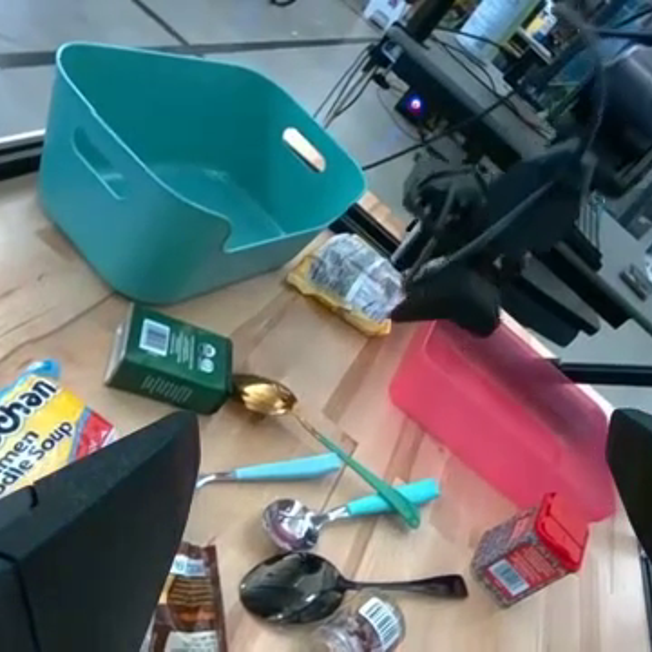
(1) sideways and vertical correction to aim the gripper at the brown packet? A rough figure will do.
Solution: In its own frame, the gripper should go toward the brown packet by 10 centimeters left and 18 centimeters down.
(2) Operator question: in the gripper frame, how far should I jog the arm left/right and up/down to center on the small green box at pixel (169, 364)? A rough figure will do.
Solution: The alignment correction needed for the small green box at pixel (169, 364) in the tool frame is 14 centimeters left and 10 centimeters down.
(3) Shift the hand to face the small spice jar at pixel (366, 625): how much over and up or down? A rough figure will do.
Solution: The lateral and vertical move bringing the gripper in line with the small spice jar at pixel (366, 625) is 0 centimeters left and 23 centimeters down.
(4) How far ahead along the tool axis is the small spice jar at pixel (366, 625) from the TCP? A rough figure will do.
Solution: The small spice jar at pixel (366, 625) lies ahead of the gripper tips, along the gripper axis, by 17 centimeters.
